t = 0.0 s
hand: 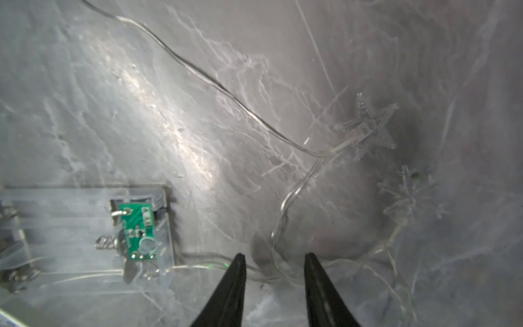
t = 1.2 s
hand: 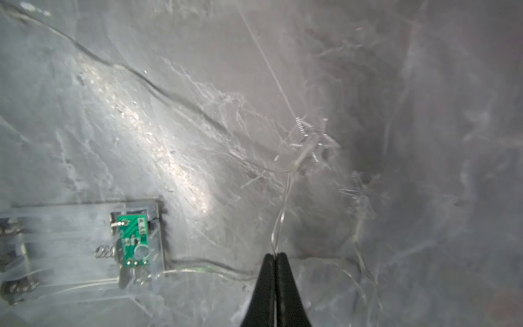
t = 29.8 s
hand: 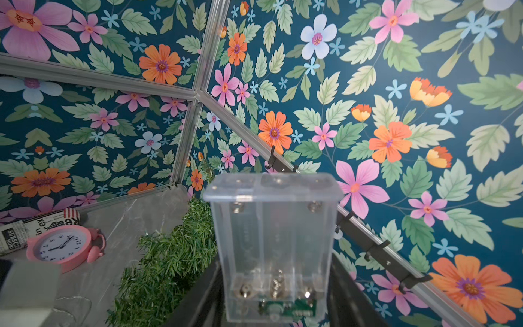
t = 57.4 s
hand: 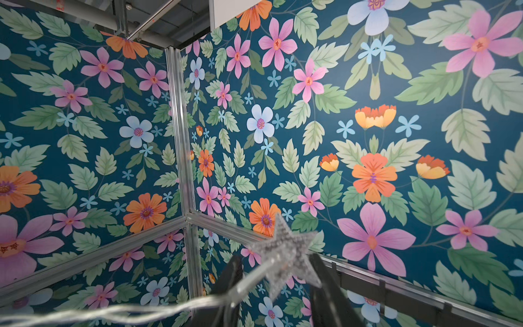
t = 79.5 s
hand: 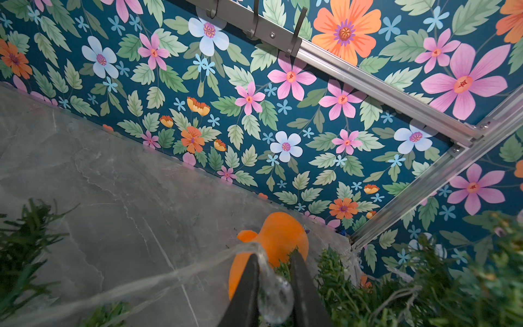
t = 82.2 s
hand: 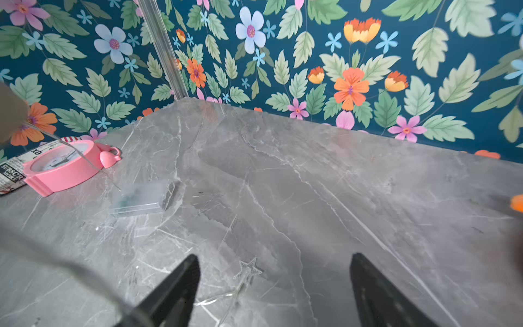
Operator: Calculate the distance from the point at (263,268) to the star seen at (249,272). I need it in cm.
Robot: 1.6 centimeters
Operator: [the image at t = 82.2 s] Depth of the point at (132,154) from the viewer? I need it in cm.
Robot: 41.8 centimeters
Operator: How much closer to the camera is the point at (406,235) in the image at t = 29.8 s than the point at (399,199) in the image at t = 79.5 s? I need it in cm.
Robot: 10.1 centimeters
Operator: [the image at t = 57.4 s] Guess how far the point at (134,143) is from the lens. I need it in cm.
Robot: 54.6 centimeters
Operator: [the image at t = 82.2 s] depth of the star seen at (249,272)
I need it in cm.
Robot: 20.8 centimeters
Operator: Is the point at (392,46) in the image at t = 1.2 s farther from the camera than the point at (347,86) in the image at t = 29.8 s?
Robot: No
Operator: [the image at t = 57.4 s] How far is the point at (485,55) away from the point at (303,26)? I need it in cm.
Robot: 27.0 centimeters
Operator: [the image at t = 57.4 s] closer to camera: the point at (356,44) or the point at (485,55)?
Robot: The point at (485,55)
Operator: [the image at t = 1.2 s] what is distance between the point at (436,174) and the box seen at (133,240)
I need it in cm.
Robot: 21.2 centimeters
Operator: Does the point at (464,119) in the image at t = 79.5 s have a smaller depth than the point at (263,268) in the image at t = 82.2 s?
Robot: No
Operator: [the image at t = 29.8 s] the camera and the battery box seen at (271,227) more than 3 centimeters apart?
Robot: Yes
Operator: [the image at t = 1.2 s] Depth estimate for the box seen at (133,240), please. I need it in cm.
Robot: 11.0 centimeters
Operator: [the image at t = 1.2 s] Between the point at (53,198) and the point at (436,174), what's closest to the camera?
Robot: The point at (53,198)
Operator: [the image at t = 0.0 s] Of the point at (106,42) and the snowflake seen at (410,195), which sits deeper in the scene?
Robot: The snowflake seen at (410,195)
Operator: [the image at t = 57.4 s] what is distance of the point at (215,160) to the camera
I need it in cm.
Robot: 57.4 centimeters
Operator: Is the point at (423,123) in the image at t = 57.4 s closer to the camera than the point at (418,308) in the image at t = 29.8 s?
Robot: Yes
